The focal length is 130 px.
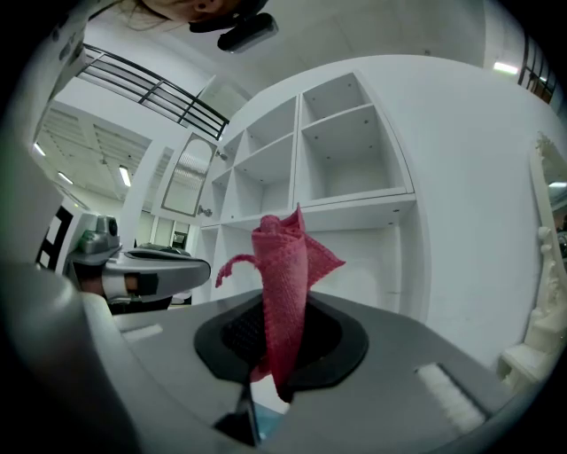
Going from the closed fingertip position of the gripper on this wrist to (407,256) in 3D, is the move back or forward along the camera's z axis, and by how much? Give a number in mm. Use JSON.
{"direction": "forward", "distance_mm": 167}

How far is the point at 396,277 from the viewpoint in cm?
34.9

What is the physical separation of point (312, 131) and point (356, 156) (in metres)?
0.22

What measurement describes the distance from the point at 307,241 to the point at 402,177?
263 mm

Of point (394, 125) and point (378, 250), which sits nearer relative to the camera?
point (394, 125)

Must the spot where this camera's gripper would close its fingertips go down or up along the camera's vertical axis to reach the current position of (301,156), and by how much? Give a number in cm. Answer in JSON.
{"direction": "up", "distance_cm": 26.7}

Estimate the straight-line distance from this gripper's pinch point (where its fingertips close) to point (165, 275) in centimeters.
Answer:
9.6

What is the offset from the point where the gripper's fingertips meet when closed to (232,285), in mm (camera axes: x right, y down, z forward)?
(-255, 251, 493)

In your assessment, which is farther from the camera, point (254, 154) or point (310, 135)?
point (254, 154)

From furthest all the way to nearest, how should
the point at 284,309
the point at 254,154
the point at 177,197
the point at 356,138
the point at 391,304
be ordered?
the point at 177,197
the point at 254,154
the point at 356,138
the point at 391,304
the point at 284,309

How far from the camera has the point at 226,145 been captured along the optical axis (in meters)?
0.87

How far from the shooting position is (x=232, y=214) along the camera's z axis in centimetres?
63.6

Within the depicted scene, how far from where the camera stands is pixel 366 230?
1.452 ft

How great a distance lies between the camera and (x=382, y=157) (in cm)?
41.9

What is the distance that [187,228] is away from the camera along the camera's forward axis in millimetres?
5811

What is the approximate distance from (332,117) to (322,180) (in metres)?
0.23

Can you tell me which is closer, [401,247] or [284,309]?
[284,309]

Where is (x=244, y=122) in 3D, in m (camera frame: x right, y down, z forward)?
(-0.564, -1.373, 1.512)

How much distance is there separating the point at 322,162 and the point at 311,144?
10.8 centimetres

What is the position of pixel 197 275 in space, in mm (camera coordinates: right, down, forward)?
(-88, 51, 115)

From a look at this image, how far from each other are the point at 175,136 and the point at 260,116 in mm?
1734

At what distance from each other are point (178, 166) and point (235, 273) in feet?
2.32

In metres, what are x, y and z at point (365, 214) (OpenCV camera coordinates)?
(0.192, -0.025, 0.294)

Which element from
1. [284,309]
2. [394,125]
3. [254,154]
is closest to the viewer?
[284,309]

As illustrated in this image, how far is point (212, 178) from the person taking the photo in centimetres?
81.0

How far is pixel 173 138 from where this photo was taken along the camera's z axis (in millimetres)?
1362

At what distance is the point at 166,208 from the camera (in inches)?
22.90
